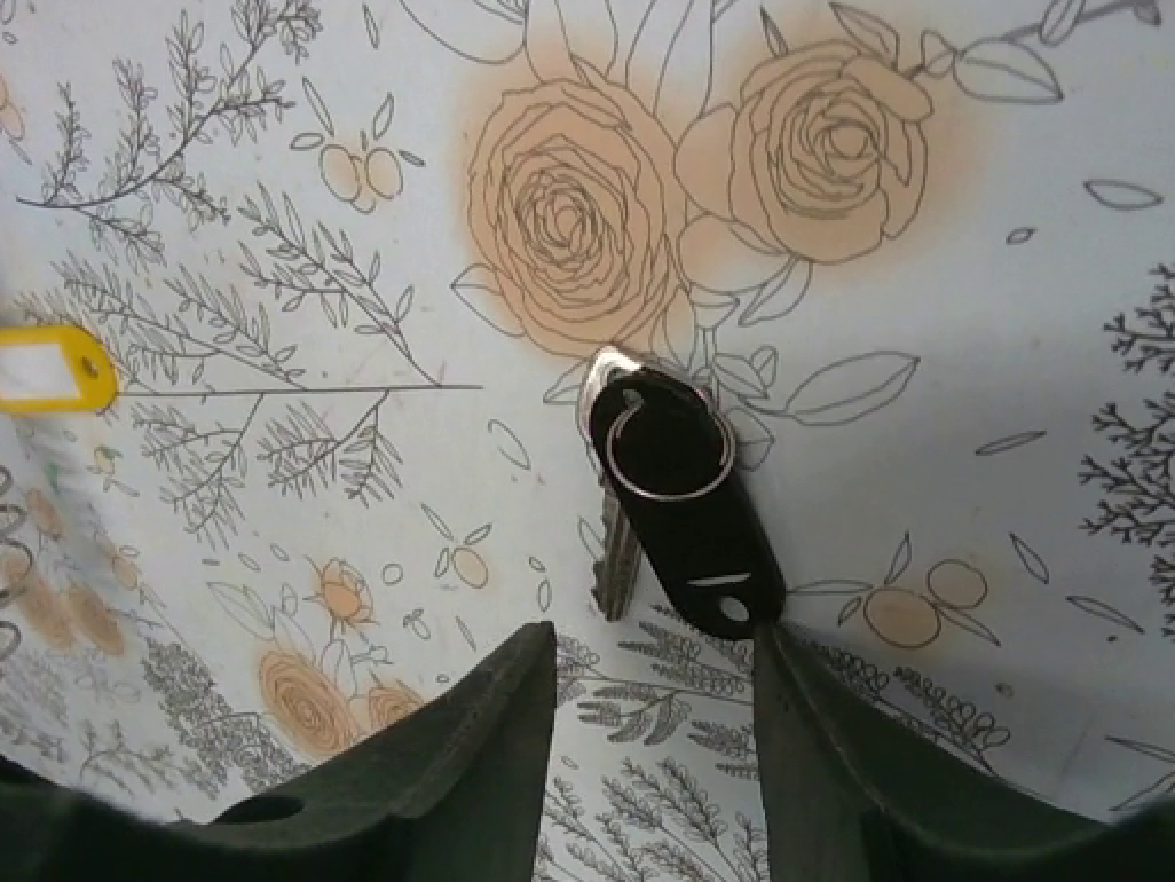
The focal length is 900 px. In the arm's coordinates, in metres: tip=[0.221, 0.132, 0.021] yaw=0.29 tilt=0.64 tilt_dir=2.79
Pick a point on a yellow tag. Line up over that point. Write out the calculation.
Yellow tag: at (26, 369)
Going straight down, the gripper lands at: (675, 620)
Gap right in the picture ~ -0.196 m
Gap up in the picture ~ 0.012 m
Picture right, in the arm's axes = (cos(yaw), sin(yaw)) = (cos(0.29), sin(0.29)) = (0.958, 0.286)
Picture up, in the arm's axes = (-sin(yaw), cos(yaw)) = (-0.286, 0.958)
Move = gap right * picture right + gap up * picture up = -0.196 * (0.958, 0.286) + 0.012 * (-0.286, 0.958) = (-0.191, -0.045) m
Target = tip + move = (0.221, 0.132) + (-0.191, -0.045) = (0.030, 0.087) m
Length of the move = sqrt((-0.191)**2 + (-0.045)**2) = 0.196 m
Lined up before moving (within 0.02 m)? 0.196 >= 0.02, so no
